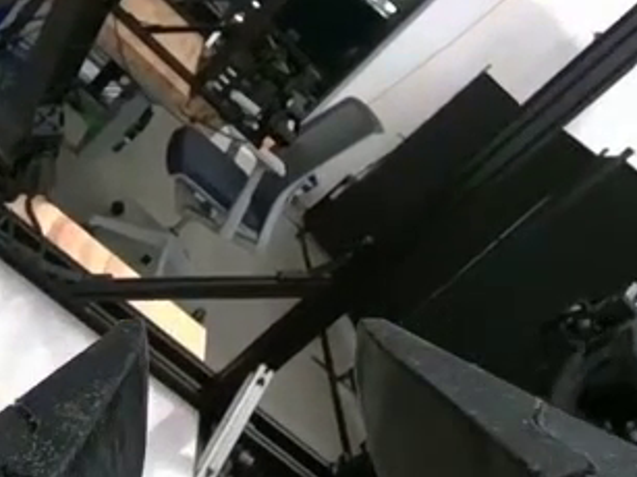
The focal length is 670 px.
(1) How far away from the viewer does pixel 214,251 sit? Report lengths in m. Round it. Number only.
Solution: 2.7
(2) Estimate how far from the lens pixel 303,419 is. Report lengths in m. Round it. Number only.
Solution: 3.1
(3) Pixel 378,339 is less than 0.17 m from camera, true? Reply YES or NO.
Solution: YES
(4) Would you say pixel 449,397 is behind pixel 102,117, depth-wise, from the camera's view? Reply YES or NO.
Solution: NO
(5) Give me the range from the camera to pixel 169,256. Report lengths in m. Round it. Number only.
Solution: 2.6
